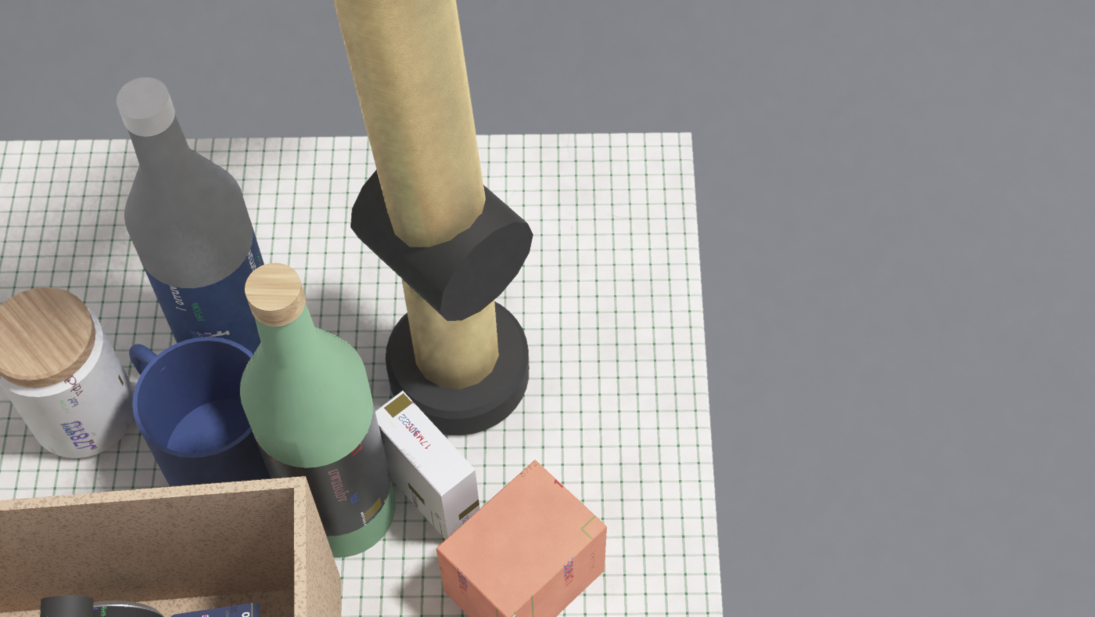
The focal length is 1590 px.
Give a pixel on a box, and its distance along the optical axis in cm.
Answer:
[427,466], 103.6 cm

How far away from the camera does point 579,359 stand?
3.840 feet

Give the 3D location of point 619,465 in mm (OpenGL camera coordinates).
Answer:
(51, -111, -1127)

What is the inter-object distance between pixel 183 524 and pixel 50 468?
0.21 m

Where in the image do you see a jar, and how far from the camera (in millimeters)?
(62,373), 1036 millimeters

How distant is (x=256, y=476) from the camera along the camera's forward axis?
3.572 ft

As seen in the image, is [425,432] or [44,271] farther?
[44,271]

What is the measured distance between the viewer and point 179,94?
244.2 centimetres

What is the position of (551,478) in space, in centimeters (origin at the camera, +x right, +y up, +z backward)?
(0.3, -11.0, -103.4)

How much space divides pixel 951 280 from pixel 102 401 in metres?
1.47

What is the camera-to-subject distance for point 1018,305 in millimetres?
2240

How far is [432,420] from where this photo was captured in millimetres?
1120

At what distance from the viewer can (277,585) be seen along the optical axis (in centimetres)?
107.1

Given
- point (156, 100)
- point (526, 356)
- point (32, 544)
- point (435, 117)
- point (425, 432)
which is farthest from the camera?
point (526, 356)

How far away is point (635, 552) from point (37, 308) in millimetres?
435

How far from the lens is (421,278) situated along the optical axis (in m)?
0.96

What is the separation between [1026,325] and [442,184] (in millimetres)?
1516

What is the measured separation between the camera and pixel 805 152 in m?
2.38

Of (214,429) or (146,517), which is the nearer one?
(146,517)
